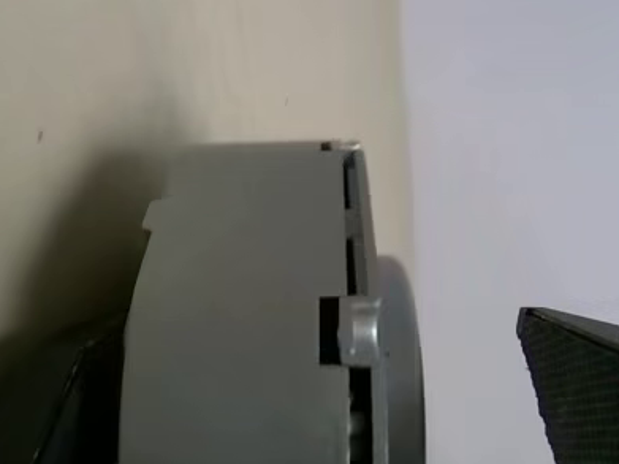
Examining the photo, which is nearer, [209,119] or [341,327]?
[341,327]

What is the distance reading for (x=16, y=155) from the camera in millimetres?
84

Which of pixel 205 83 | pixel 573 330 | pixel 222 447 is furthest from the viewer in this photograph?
pixel 205 83

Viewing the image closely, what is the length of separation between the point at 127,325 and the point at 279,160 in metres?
0.04

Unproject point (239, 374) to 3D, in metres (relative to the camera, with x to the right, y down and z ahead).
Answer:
(-0.008, 0.016, 0.067)

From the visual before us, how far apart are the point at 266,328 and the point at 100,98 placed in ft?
0.19

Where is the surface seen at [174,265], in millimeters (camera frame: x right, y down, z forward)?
(-17, 4, 77)

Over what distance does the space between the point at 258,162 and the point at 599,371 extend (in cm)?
5.5

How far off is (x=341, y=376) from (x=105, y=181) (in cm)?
5.9

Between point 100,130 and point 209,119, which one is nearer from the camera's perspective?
point 100,130

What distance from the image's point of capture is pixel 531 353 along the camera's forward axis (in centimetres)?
10.1

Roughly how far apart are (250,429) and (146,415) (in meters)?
0.01

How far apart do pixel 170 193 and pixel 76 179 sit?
20 millimetres

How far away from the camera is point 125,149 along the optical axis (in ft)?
0.37

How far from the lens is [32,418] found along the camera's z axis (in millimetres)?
63

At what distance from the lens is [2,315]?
0.259 ft

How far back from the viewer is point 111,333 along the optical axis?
0.259 feet

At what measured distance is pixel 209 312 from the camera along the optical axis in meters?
0.07

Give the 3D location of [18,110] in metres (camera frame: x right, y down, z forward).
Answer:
(-0.041, -0.017, 0.085)

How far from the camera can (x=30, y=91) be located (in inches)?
3.46

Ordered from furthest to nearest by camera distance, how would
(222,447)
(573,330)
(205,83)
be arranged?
(205,83), (573,330), (222,447)

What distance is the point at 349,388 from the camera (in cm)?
6.8

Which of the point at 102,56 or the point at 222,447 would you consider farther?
the point at 102,56
